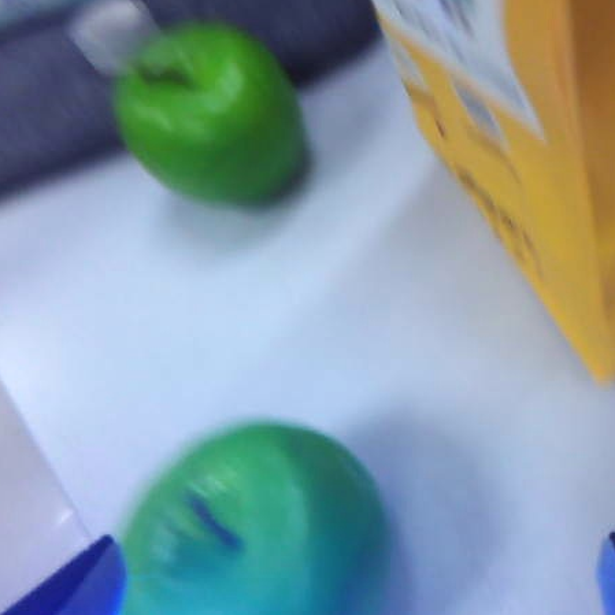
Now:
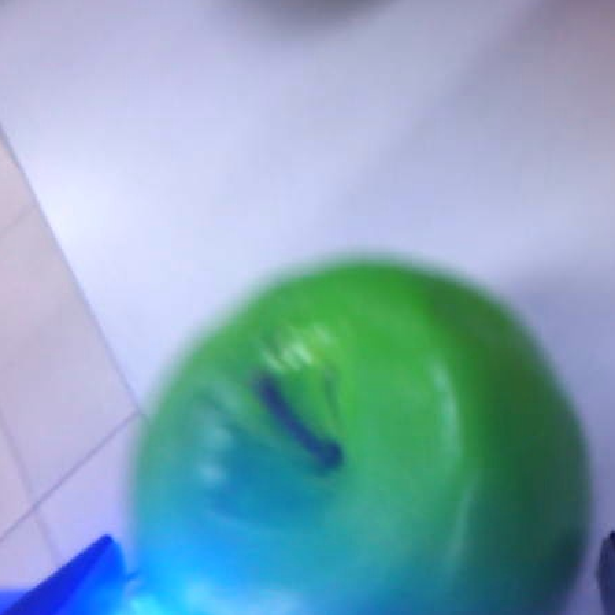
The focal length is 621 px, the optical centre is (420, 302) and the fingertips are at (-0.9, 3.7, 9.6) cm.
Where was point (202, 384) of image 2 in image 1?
[157, 507]
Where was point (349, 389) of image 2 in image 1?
[244, 502]
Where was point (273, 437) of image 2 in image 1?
[201, 534]
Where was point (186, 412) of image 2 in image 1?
[149, 525]
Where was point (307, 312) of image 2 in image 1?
[221, 459]
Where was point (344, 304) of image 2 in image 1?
[241, 452]
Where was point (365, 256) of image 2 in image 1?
[254, 420]
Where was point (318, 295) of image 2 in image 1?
[226, 448]
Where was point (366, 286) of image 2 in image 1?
[253, 440]
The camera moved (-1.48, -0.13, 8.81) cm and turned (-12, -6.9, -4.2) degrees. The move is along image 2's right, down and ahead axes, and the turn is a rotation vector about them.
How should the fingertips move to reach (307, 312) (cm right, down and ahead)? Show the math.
In image 1: (221, 459)
Lens distortion: small
Without the rotation = (221, 459) rotated by (12, 6.9, 4.2) degrees = (300, 312)
Disparity in x = 300 - 307 = -7 px, too small to triangulate
Depth: about 10.4 cm
Right of the camera = (x - centre x) * depth / focal length = (307 - 420) * 10.4 / 621 = -1.9 cm
Down from the camera = (y - centre y) * depth / focal length = (312 - 302) * 10.4 / 621 = 0.2 cm
Offset = (right, down, depth) - fingertips = (-1.9, 0.2, 10.4) - (-0.9, 3.7, 9.6) = (-1.0, -3.5, 0.8) cm
Is that point where the fingertips would close? no
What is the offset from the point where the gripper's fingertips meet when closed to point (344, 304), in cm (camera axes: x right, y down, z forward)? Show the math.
In image 1: (241, 452)
Lens distortion: too large to triangulate
Depth: about 10.3 cm
Right of the camera = (x - centre x) * depth / focal length = (344 - 420) * 10.3 / 621 = -1.3 cm
Down from the camera = (y - centre y) * depth / focal length = (304 - 302) * 10.3 / 621 = 0.0 cm
Offset = (right, down, depth) - fingertips = (-1.3, 0.0, 10.3) - (-0.9, 3.7, 9.6) = (-0.4, -3.7, 0.7) cm
Is that point where the fingertips would close? no
